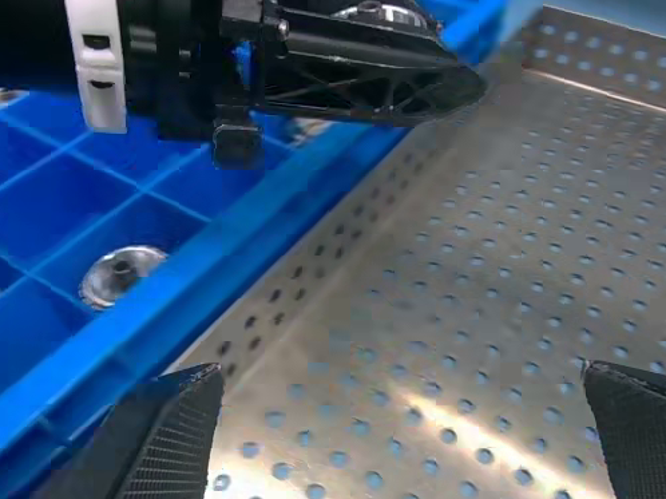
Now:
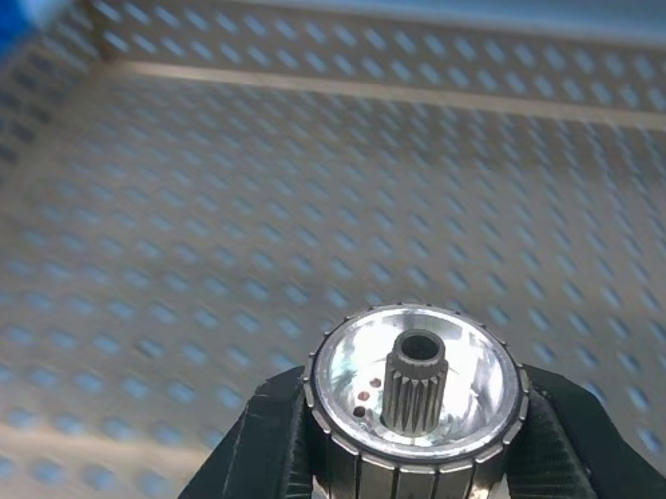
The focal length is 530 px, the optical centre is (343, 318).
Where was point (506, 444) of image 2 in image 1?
on the gripper
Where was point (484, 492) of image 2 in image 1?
on the gripper
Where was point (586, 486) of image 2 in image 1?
on the gripper
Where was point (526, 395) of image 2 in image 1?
on the gripper
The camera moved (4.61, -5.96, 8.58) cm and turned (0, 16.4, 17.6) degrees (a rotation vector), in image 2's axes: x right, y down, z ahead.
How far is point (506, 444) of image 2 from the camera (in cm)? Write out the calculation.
Match in image 1: it moves with the camera, so can't triangulate
Estimated depth ≈ 7.8 cm
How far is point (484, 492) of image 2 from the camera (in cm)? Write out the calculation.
Match in image 1: it moves with the camera, so can't triangulate
Estimated depth ≈ 8.4 cm
